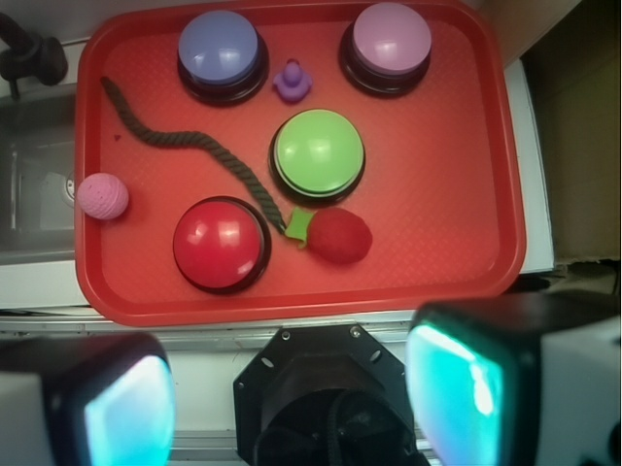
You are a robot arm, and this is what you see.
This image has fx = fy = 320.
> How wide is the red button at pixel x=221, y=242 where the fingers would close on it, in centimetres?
7.9 cm
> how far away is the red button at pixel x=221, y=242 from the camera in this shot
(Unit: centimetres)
25.3 cm
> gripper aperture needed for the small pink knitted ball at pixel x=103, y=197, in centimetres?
4.2 cm
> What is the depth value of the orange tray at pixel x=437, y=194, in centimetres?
29.7 cm
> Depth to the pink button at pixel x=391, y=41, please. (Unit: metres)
0.274 m
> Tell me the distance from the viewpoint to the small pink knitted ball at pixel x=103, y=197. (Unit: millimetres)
256 mm
